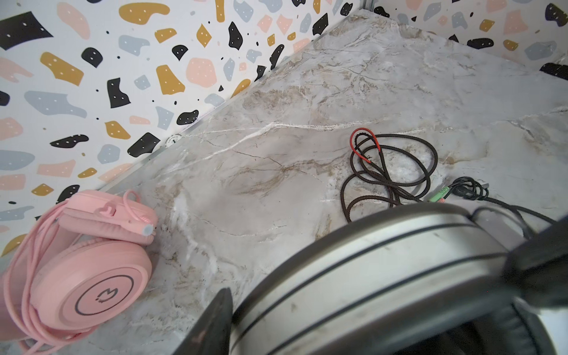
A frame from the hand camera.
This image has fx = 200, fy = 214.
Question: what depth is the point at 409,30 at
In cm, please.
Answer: 46.1

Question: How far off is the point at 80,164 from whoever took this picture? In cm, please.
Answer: 34.5

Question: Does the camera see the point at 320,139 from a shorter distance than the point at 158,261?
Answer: No.

